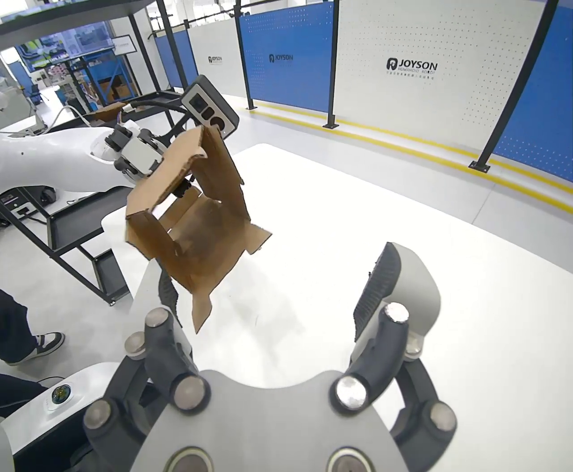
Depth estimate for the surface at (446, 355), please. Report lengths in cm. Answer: 28.1
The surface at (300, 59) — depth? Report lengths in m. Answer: 2.120
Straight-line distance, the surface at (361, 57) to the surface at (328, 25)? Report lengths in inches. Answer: 16.9
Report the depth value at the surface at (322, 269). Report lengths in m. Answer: 0.396
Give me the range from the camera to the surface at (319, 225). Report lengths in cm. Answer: 47.4
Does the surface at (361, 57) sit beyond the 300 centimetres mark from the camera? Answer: nope
